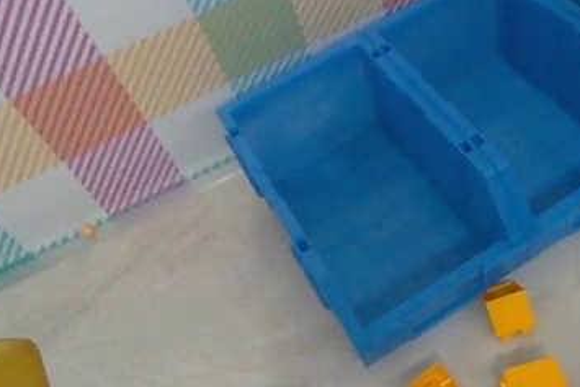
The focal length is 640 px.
1. Keeping the camera still, which direction would the blue tray @ (461, 134) have to move to be centred left-to-right in the image? Answer left or right.
left
2. Is the gripper's fingertip position past the blue tray @ (461, 134) after moving 7 in forward?
nope
